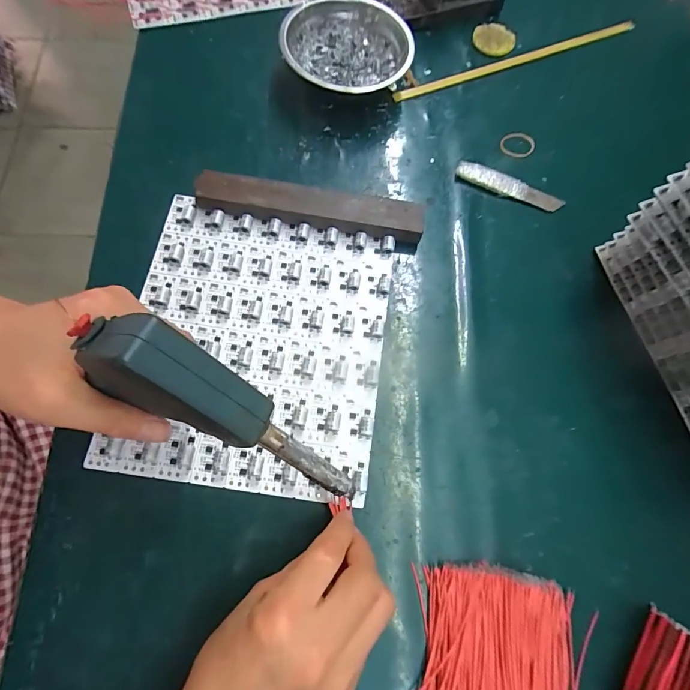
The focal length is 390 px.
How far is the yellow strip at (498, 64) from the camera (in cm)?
42.2
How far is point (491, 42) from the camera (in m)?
0.430
